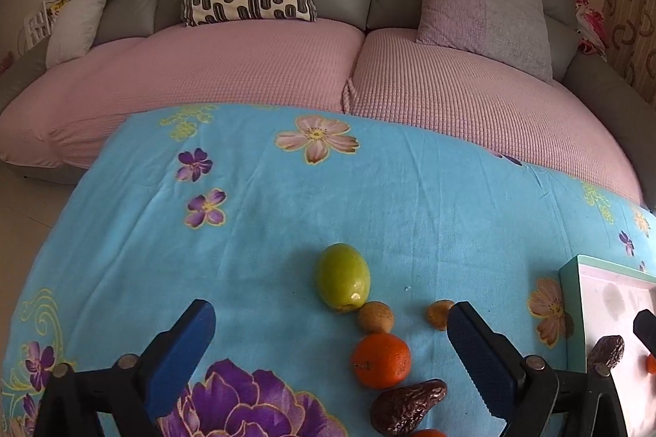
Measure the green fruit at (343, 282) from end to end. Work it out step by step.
Real size ≈ 4.9 cm
Opposite edges: (343, 243), (343, 312)
Apparent size = 312 - 243 = 69 px
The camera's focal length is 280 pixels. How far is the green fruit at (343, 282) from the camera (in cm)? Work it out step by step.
Distance = focal length * real size / apparent size = 280 * 4.9 / 69 = 19.9 cm
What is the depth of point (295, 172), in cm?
26.7
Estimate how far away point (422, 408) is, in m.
0.137
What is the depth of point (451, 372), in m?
0.170
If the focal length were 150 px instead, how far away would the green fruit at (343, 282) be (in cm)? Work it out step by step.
Distance = focal length * real size / apparent size = 150 * 4.9 / 69 = 10.7 cm
